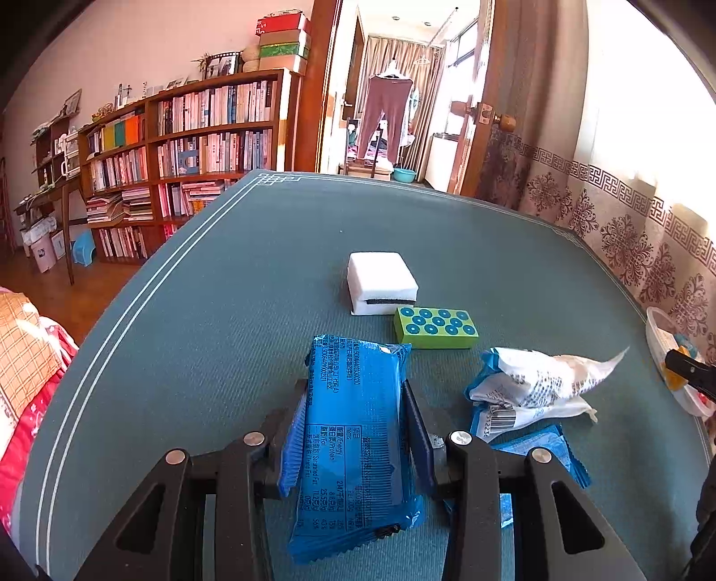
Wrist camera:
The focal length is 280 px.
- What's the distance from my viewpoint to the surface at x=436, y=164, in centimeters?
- 353.4 centimeters
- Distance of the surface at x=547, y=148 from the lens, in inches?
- 24.2 inches
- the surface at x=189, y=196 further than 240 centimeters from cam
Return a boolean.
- false
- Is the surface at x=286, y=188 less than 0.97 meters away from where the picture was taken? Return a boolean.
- true
